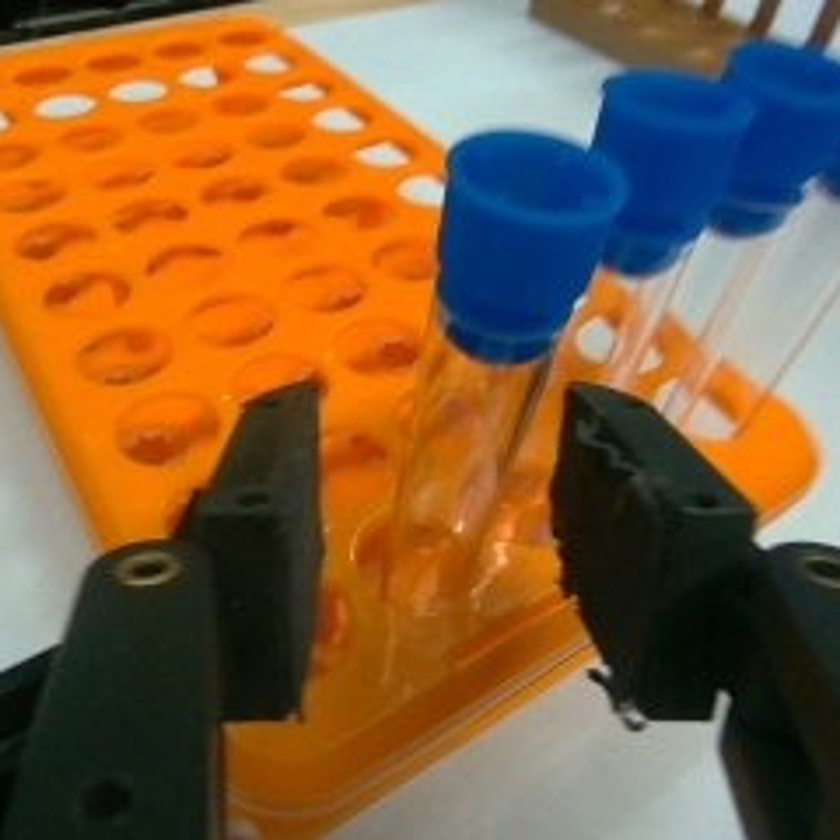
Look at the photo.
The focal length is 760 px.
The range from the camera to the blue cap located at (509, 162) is 2.8 in.
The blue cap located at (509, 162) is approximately 0.6 in in width.
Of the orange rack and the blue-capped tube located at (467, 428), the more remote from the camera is the orange rack.
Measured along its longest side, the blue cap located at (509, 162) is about 0.8 in.
